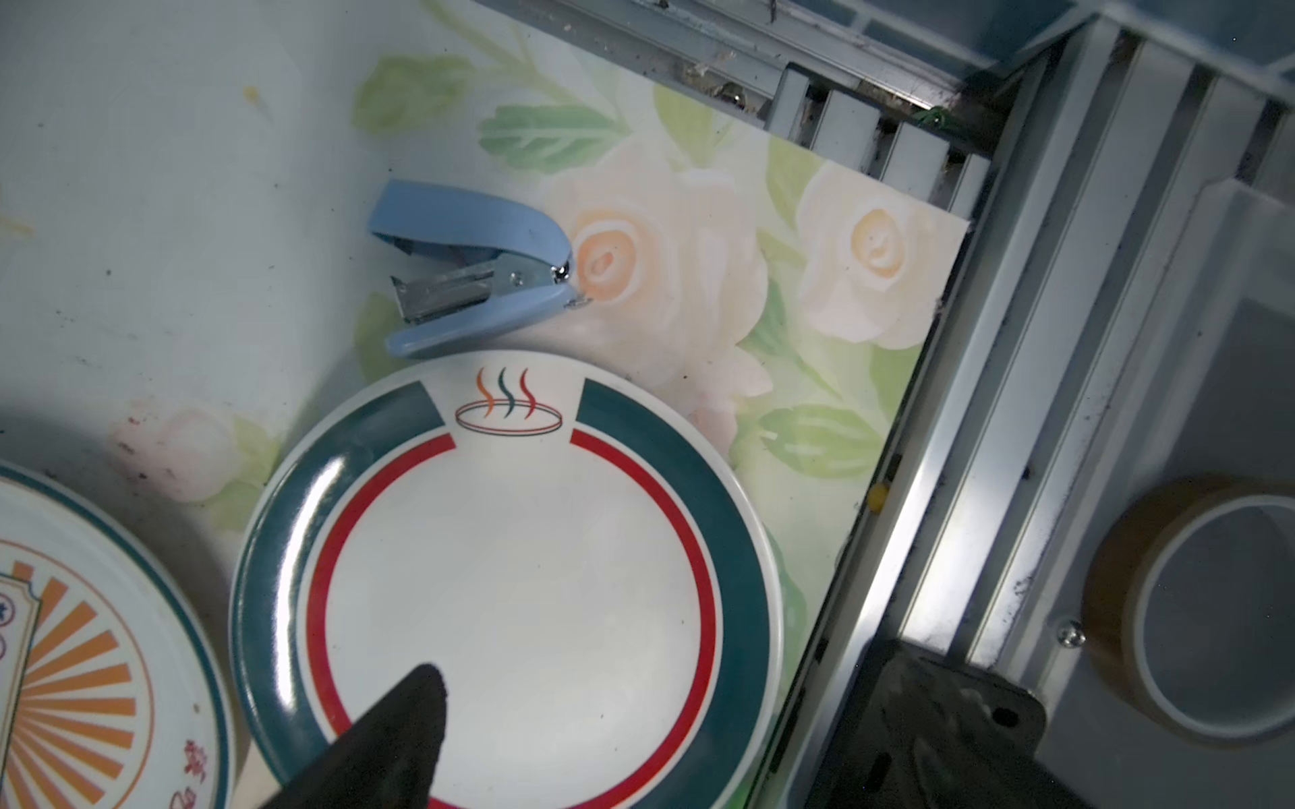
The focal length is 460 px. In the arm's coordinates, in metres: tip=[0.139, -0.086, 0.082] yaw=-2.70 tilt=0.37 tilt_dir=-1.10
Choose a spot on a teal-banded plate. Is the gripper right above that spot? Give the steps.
Teal-banded plate: pixel (506, 526)
Spot straight below the gripper: (654, 548)
Error right in the image ~ -0.055 m
Error up in the image ~ 0.008 m
Image right, in the arm's axes = (cos(yaw), sin(yaw)) = (cos(-2.70), sin(-2.70)) = (-0.904, -0.427)
Image up, in the arm's axes = (-sin(yaw), cos(yaw)) = (0.427, -0.904)
Move = error right * image right + error up * image up = -0.055 * (-0.904, -0.427) + 0.008 * (0.427, -0.904) = (0.053, 0.016) m
New position = tip + move = (0.139, -0.086) + (0.053, 0.016) = (0.192, -0.070) m
Length of the move = sqrt(0.053**2 + 0.016**2) = 0.055 m
Lined up (within 0.02 m)? 0.055 >= 0.02, so no
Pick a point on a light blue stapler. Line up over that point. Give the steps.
Light blue stapler: pixel (496, 248)
Spot straight below the gripper: (654, 548)
Error right in the image ~ -0.048 m
Error up in the image ~ 0.096 m
Image right, in the arm's axes = (cos(yaw), sin(yaw)) = (cos(-2.70), sin(-2.70)) = (-0.904, -0.427)
Image up, in the arm's axes = (-sin(yaw), cos(yaw)) = (0.427, -0.904)
Move = error right * image right + error up * image up = -0.048 * (-0.904, -0.427) + 0.096 * (0.427, -0.904) = (0.084, -0.066) m
New position = tip + move = (0.139, -0.086) + (0.084, -0.066) = (0.223, -0.152) m
Length of the move = sqrt(0.084**2 + (-0.066)**2) = 0.107 m
Already lined up (within 0.02 m)? 0.107 >= 0.02, so no
